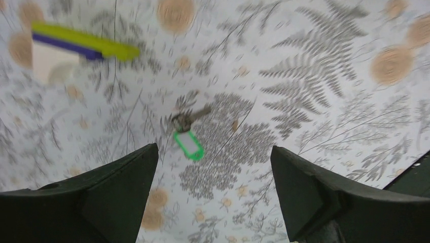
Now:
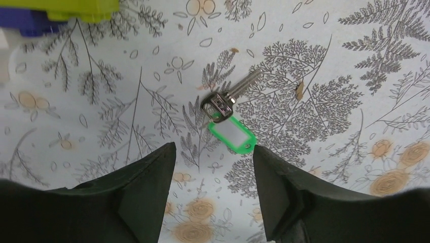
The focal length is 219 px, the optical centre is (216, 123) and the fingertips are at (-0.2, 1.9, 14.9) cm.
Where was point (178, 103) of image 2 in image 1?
[158, 115]
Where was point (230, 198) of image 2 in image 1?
[180, 194]
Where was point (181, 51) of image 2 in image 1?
[166, 85]
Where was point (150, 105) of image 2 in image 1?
[141, 112]
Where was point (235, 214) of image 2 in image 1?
[182, 210]
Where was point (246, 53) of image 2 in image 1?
[204, 95]
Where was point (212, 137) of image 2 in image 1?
[175, 143]
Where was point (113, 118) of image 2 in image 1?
[117, 115]
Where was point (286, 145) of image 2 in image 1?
[224, 162]
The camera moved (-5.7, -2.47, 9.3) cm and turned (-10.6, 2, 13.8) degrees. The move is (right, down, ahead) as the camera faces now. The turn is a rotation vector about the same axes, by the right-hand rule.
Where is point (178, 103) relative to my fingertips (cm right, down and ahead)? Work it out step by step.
Same point in image 1: (158, 115)
Lens distortion: small
With the camera's turn undone = (158, 115) rotated by (10.6, -2, -13.8) degrees = (143, 89)
Parallax in x = 143 - 178 = -35 px
Pixels from centre = 143 - 216 = -73 px
Depth = (focal length · move right - pixels from centre · move ahead) / parallax = (219 · (-5.7) - (-73) · 9.3) / (-35) = (-1248.3 - (-678.9)) / (-35) = -569.4 / (-35) = 16.3 cm
Right of the camera = (x - centre x) · depth / focal length = (178 - 216) · 16.3 / 219 = -2.8 cm
Down from the camera = (y - centre y) · depth / focal length = (103 - 123) · 16.3 / 219 = -1.5 cm
From the fingertips = (right, down, depth) - fingertips = (-2.8, -1.5, 16.3) - (-0.2, 1.9, 14.9) = (-2.6, -3.4, 1.4) cm
Would closing now pinch that exact spot? no
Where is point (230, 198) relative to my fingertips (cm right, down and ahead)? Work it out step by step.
Same point in image 1: (180, 194)
Lens distortion: small
With the camera's turn undone = (180, 194) rotated by (10.6, -2, -13.8) degrees = (187, 159)
Parallax in x = 187 - 230 = -43 px
Pixels from centre = 187 - 216 = -29 px
Depth = (focal length · move right - pixels from centre · move ahead) / parallax = (219 · (-5.7) - (-29) · 9.3) / (-43) = (-1248.3 - (-269.7)) / (-43) = -978.6 / (-43) = 22.8 cm
Right of the camera = (x - centre x) · depth / focal length = (230 - 216) · 22.8 / 219 = 1.5 cm
Down from the camera = (y - centre y) · depth / focal length = (198 - 123) · 22.8 / 219 = 7.8 cm
From the fingertips = (right, down, depth) - fingertips = (1.5, 7.8, 22.8) - (-0.2, 1.9, 14.9) = (1.7, 5.9, 7.9) cm
Would closing now pinch that exact spot? no
